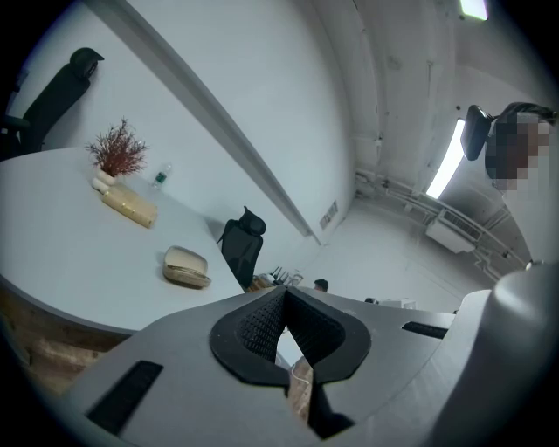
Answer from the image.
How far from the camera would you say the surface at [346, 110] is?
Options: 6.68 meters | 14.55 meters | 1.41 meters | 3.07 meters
1.41 meters
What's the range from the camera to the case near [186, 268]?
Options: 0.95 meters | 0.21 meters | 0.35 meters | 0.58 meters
0.35 meters
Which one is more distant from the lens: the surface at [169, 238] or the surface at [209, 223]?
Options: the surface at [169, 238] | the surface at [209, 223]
the surface at [209, 223]
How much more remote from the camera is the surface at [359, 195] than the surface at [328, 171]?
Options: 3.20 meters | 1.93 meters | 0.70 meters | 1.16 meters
1.16 meters
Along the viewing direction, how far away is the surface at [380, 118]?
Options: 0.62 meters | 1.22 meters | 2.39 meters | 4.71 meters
1.22 meters
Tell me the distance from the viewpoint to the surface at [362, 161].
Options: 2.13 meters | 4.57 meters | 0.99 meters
2.13 meters
